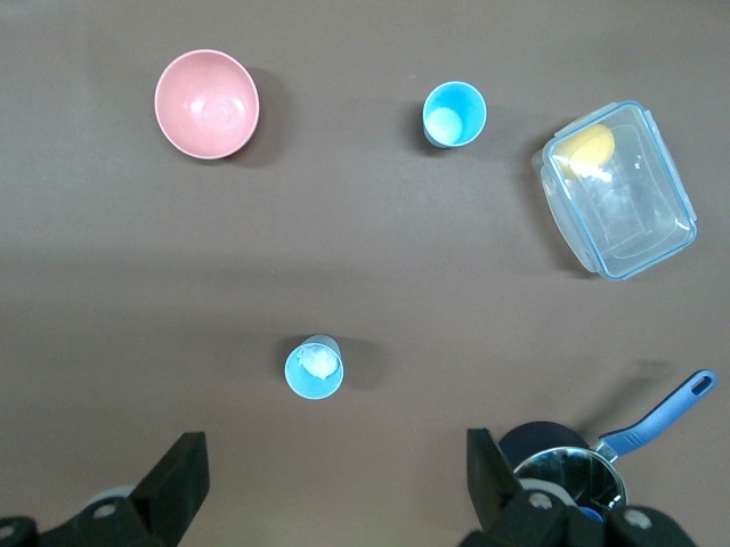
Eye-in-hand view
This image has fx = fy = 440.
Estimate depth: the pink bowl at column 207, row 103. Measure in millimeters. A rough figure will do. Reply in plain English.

Estimated at 593 mm.

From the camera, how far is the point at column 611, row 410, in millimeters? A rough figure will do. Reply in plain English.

About 660 mm from the camera.

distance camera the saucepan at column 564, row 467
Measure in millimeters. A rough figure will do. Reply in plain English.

The depth is 595 mm.

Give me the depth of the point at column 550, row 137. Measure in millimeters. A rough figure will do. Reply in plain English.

Estimated at 609 mm.

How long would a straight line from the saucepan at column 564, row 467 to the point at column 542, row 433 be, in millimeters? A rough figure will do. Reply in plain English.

It's about 51 mm.

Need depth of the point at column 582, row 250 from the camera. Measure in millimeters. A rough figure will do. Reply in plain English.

The camera is 570 mm from the point at column 582, row 250.

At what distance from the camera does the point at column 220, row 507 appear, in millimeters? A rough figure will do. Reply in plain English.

Close to 691 mm.

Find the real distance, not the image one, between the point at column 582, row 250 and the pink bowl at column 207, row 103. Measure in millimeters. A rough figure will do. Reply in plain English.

About 535 mm, straight-line.

